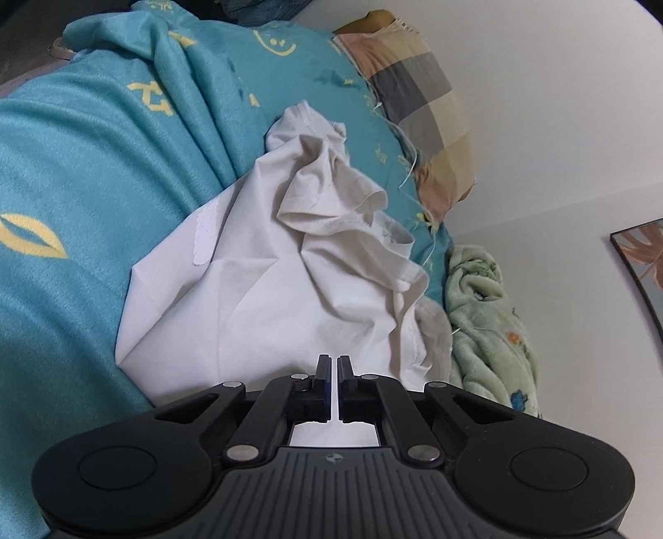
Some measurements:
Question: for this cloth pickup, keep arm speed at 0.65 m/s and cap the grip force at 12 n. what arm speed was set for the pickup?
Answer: 0.65 m/s

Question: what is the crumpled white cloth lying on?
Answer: the teal bed cover

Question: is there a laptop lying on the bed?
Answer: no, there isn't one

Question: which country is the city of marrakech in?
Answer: marrakech is in morocco.

Question: Report the depth value at the spot at (257, 299). (in centimeters) Just the number.
Answer: 20.1

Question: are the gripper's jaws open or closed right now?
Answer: the gripper is closed or very nearly closed, with just a thin gap between the fingers.

Question: How far away does the point at (250, 59) sit from the point where this was shot, in centimeters? Just the number.
Answer: 30.0

Question: What's the depth to the checked pillow at (419, 95), in centimeters? Just the number.
Answer: 85.5

